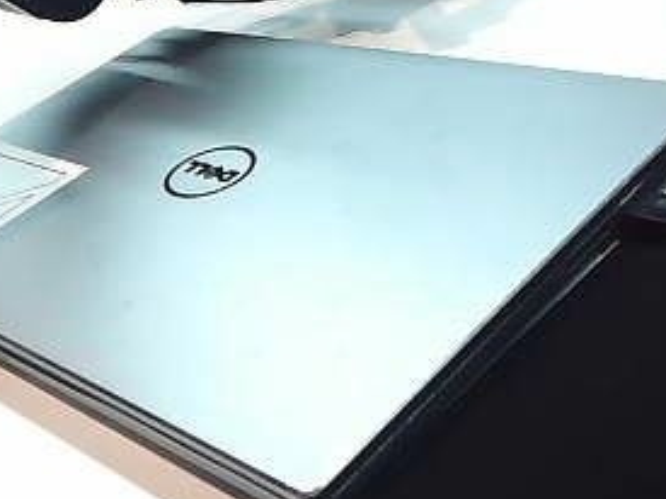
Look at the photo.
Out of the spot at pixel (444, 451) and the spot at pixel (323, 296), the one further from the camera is the spot at pixel (323, 296).
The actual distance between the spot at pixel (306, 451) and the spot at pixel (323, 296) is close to 7 cm.
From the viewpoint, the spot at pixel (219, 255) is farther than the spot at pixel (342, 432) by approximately 9 cm.
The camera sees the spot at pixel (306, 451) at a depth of 30 cm.
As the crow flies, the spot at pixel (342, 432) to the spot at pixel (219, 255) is 11 cm.
